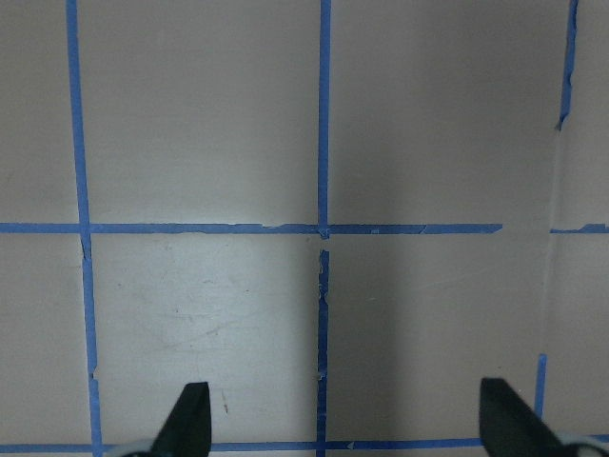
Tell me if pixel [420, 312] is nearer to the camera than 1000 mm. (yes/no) yes
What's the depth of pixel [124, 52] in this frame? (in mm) Approximately 423 mm.
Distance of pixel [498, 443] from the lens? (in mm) That's 131 mm.
